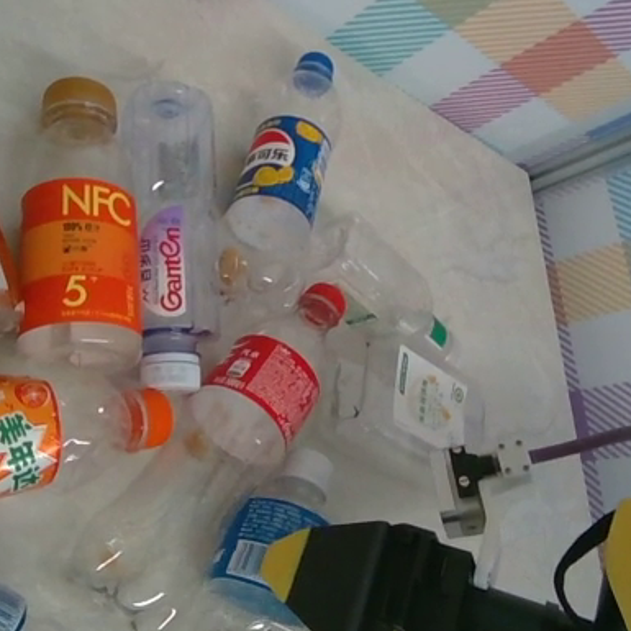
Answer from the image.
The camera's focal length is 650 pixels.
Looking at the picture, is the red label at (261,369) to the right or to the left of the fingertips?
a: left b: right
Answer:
a
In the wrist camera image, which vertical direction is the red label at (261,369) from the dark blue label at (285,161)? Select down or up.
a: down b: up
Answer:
a
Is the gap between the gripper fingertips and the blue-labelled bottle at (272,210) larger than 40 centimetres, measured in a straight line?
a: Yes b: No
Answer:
b
